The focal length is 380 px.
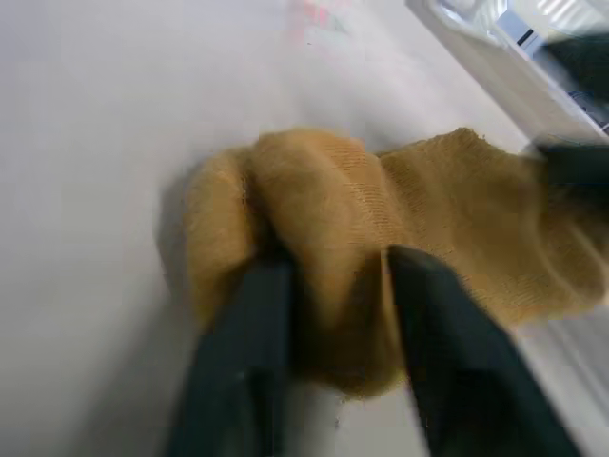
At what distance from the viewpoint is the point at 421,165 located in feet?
0.532

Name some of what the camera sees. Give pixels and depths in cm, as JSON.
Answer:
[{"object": "crumpled mustard-yellow cloth sock", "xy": [381, 219], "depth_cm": 12.7}]

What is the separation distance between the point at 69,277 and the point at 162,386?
30 millimetres

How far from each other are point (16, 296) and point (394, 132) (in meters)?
0.166

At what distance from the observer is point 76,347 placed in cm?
7.1

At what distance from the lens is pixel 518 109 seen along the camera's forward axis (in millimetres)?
370

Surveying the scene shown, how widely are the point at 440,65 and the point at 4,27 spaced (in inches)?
12.46

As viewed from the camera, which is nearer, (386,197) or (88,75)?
(88,75)

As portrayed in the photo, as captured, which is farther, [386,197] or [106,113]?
[386,197]

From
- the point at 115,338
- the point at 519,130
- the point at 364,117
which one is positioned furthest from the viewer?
the point at 519,130

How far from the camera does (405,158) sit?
16.6cm

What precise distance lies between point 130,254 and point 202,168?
0.033 meters

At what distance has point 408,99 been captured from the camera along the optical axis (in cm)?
23.8

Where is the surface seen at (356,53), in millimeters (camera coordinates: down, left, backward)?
(-114, -33, -241)

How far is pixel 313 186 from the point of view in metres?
0.096

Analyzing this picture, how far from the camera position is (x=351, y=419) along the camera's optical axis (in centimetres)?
8.6

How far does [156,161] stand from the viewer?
0.104 meters

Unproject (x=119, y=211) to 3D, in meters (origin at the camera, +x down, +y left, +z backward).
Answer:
(-0.004, 0.046, -0.092)
